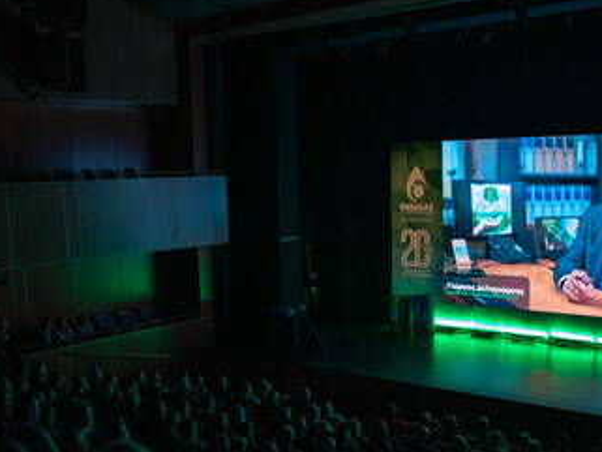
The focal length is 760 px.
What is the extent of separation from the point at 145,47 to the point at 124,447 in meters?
9.92

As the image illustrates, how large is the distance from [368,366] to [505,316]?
9.26 feet

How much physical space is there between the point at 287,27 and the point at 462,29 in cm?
254

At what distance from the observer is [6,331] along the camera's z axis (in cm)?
984

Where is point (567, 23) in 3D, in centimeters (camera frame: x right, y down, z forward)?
(376, -285, 1080)

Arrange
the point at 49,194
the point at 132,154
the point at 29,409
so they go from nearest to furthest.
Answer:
1. the point at 29,409
2. the point at 49,194
3. the point at 132,154

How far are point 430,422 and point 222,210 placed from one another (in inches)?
242

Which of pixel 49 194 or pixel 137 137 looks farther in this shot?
pixel 137 137

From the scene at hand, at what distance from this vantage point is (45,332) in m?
10.6

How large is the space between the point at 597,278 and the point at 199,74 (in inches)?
274

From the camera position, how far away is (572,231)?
35.9 ft

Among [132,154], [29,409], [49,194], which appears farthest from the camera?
[132,154]

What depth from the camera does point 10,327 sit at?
10.7 metres

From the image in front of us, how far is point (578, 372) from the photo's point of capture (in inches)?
386

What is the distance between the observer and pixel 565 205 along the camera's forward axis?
36.0 feet

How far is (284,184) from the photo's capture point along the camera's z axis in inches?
489

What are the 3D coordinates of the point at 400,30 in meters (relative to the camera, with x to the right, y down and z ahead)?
(1.42, -2.78, 10.97)

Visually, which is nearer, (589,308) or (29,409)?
(29,409)

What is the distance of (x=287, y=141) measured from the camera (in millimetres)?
12535

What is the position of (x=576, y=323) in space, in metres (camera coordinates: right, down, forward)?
(4.15, 1.47, 11.23)

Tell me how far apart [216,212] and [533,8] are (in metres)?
5.73

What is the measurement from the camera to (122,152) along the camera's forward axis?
40.7ft

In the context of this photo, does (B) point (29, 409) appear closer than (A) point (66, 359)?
Yes
